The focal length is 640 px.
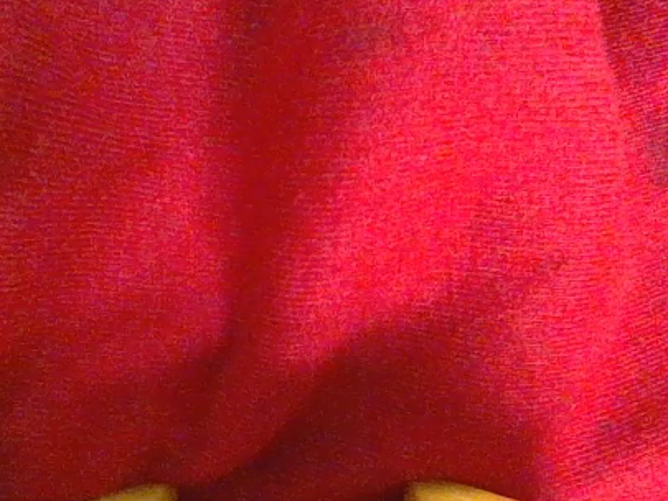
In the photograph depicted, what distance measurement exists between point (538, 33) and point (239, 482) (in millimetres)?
69

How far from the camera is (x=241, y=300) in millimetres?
79

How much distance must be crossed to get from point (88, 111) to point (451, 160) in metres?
0.04

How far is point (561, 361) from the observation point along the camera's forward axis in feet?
0.27

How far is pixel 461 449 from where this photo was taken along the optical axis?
85mm

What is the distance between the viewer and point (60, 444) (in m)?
0.08

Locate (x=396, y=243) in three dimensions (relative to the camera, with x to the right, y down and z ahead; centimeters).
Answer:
(0.7, -0.1, 7.8)

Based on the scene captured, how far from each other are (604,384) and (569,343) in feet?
0.04

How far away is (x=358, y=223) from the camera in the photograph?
0.08 metres

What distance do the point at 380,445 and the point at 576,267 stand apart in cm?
3.4

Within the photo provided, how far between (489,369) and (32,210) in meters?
0.06

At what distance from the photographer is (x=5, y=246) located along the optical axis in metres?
0.07

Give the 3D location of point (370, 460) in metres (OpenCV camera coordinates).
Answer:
(0.005, 0.028, 0.086)

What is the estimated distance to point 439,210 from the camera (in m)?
0.08

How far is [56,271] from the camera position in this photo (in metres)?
0.07

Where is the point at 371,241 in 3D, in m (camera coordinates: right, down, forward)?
(0.004, -0.001, 0.077)

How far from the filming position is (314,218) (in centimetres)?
7.6
